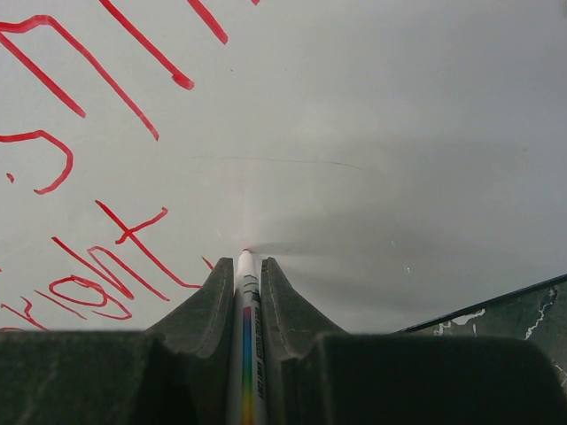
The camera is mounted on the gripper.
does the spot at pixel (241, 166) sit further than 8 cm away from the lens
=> yes
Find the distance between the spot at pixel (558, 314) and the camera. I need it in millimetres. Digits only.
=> 230
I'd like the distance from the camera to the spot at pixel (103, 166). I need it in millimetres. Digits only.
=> 165
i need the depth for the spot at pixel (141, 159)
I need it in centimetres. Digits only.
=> 16.3
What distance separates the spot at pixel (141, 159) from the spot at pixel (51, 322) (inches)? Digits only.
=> 6.8
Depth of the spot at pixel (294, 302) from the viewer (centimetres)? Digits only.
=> 9.8
